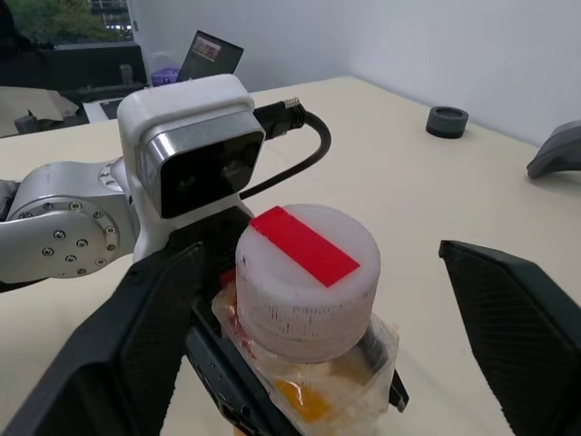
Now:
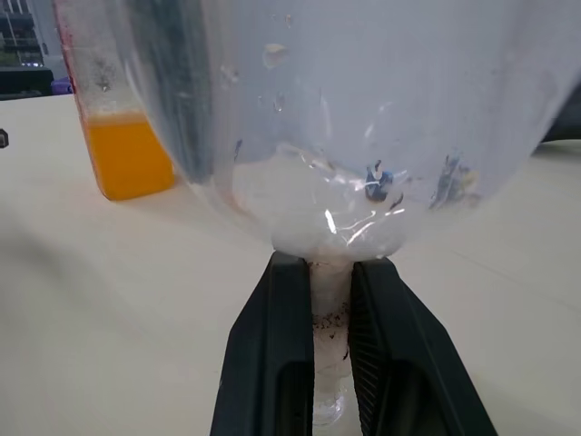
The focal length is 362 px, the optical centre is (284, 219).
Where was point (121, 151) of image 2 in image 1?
hidden
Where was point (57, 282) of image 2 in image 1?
hidden
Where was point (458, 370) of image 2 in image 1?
on the gripper
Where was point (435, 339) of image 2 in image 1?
on the gripper
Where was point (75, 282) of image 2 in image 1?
hidden
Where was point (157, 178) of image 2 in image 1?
hidden
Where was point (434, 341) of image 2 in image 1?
on the gripper
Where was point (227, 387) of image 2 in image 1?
on the gripper
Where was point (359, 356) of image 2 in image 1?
on the gripper
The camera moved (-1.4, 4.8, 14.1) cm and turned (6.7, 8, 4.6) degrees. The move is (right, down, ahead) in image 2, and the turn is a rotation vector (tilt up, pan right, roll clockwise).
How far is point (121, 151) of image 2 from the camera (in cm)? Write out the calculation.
In image 1: hidden, so can't triangulate
Depth ~ 27.6 cm
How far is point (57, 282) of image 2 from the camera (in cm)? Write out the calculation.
In image 1: hidden, so can't triangulate
Depth ~ 20.0 cm
